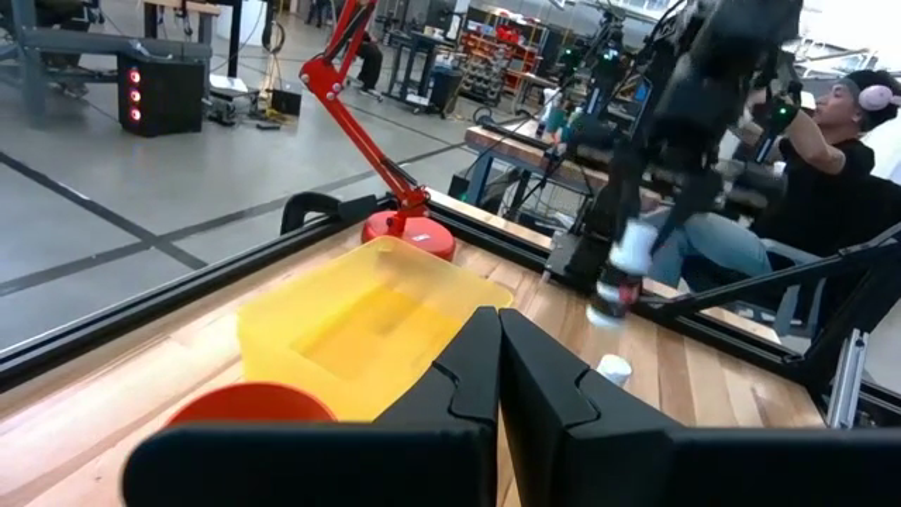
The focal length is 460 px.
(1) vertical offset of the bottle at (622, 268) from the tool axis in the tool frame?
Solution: Down by 9.1 centimetres.
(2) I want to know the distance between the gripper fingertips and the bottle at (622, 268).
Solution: 32.5 centimetres.
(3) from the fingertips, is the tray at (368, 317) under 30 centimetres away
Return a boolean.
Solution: False
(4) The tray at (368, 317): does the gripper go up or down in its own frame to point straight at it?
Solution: Down.
